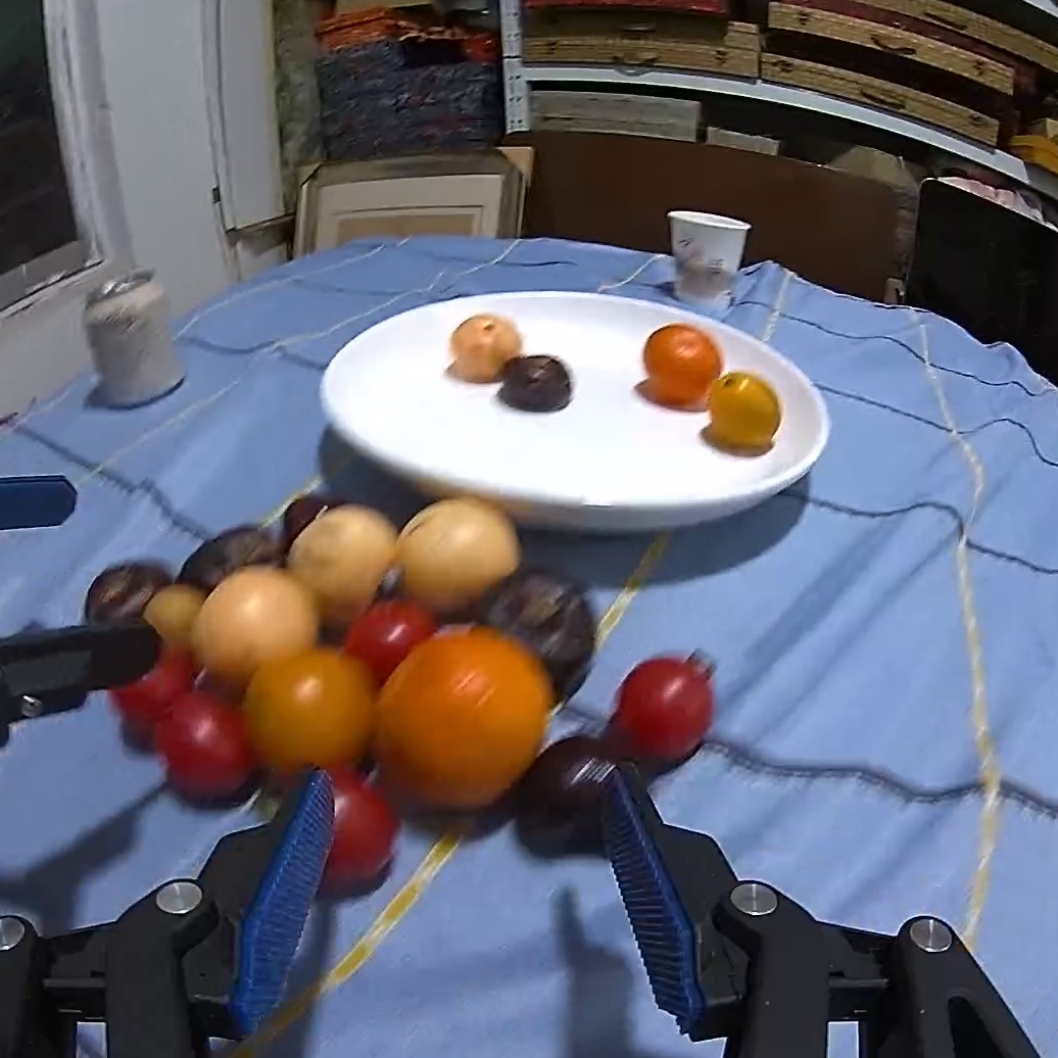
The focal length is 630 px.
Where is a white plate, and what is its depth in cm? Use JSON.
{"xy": [606, 464], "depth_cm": 27.8}
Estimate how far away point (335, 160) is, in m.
1.371
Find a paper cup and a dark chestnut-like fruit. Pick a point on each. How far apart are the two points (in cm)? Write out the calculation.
Paper cup: pixel (708, 247), depth ≈ 44.7 cm
Dark chestnut-like fruit: pixel (537, 381), depth ≈ 30.5 cm
Offset in the image plane ≈ 26.2 cm
Depth offset = 44.7 − 30.5 = 14.2 cm
Total distance = √(offset in the image plane² + depth offset²) = √(26.2² + 14.2²) = 29.8 cm
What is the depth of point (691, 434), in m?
0.298
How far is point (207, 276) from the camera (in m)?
1.338
